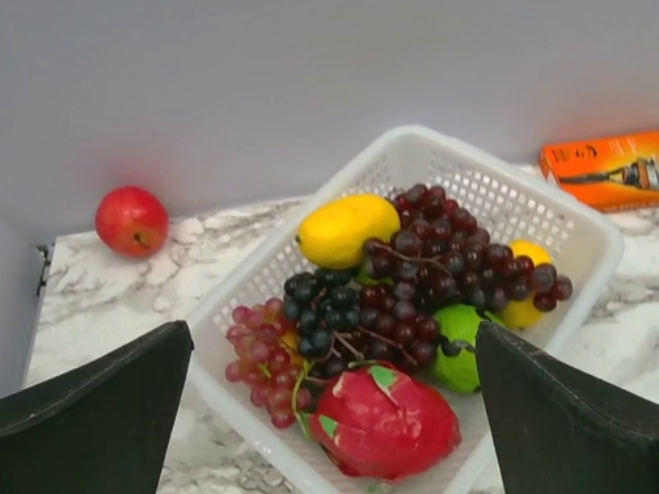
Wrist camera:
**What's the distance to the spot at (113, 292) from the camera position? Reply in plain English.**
It's roughly 60.1 cm from the lens.

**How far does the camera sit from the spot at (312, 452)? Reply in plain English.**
Roughly 41.0 cm.

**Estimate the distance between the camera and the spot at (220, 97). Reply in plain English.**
Its depth is about 52.0 cm.

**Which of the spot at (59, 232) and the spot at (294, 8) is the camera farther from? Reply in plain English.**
The spot at (59, 232), it's more distant.

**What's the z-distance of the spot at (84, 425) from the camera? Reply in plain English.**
Around 9.4 cm.

